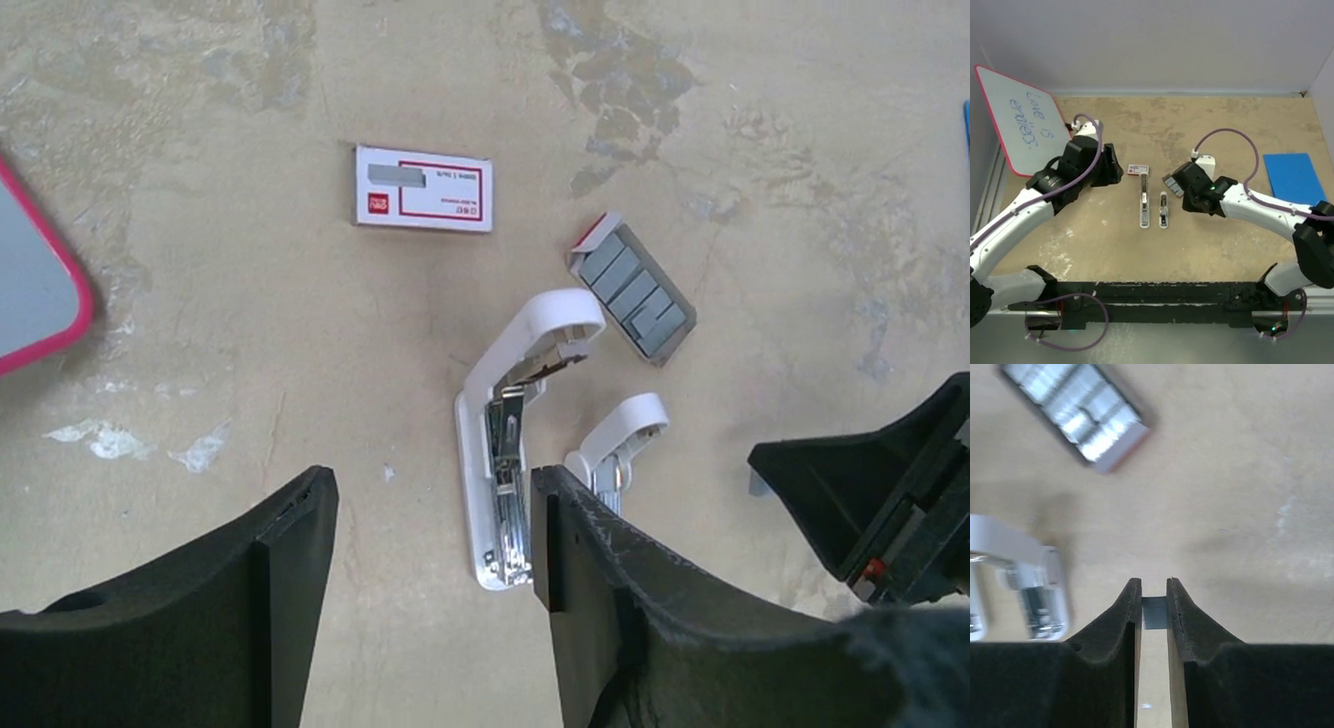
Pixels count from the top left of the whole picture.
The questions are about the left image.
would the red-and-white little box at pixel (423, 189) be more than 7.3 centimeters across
No
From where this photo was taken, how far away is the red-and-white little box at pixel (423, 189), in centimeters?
About 31.7 centimeters from the camera.
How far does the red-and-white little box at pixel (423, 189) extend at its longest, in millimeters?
around 69 millimeters
